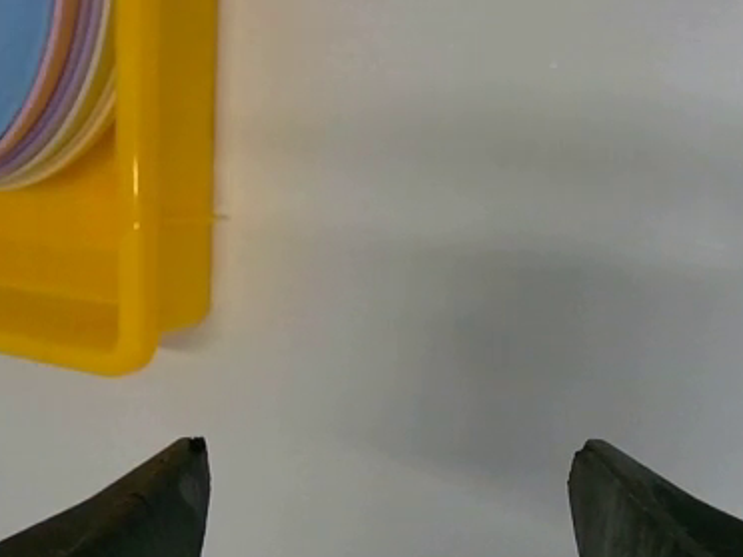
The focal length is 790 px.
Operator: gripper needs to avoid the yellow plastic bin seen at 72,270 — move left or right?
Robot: Right.
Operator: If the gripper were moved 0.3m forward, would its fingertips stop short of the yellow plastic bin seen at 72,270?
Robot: Nope.
